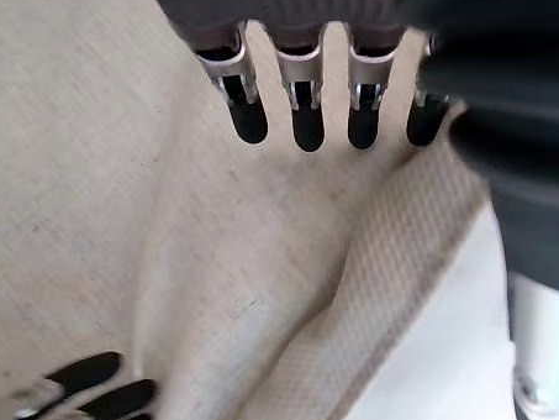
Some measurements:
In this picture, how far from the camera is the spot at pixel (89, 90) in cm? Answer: I'd say 26.8 cm.
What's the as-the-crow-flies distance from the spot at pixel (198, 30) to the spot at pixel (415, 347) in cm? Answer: Looks like 12.3 cm.
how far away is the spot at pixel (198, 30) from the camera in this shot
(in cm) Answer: Somewhere near 9.2 cm.
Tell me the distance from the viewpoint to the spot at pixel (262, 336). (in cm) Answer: Close to 17.4 cm.
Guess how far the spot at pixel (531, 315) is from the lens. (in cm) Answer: It's about 7.6 cm away.
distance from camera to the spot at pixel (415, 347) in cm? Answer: Maybe 13.7 cm.
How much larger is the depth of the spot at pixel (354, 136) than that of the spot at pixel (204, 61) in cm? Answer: Estimated 4.6 cm.
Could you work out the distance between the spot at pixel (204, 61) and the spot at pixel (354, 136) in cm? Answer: Around 7.4 cm.
